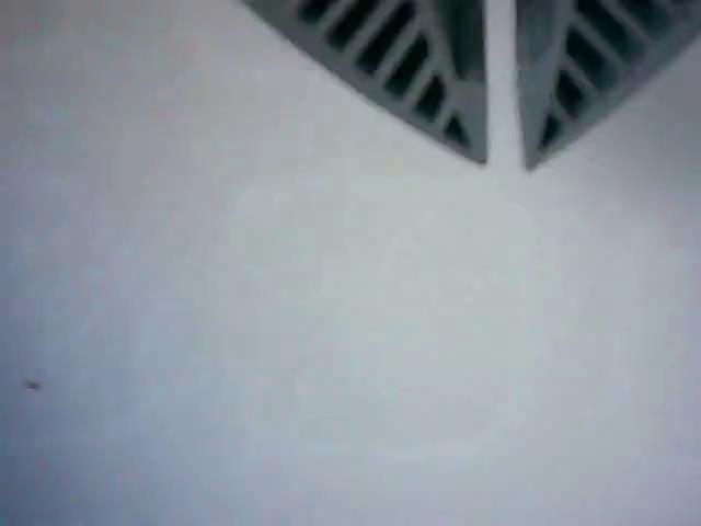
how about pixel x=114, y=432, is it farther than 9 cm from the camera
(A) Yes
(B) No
A
